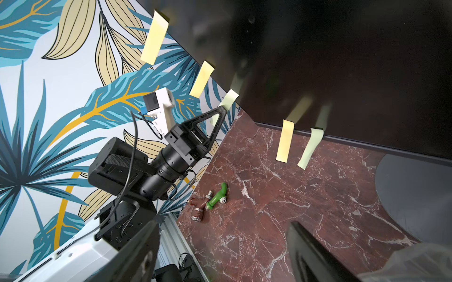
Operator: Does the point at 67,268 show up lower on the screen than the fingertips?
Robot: yes
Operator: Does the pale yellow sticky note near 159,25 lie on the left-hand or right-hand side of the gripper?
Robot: left
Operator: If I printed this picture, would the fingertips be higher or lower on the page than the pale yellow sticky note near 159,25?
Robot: lower
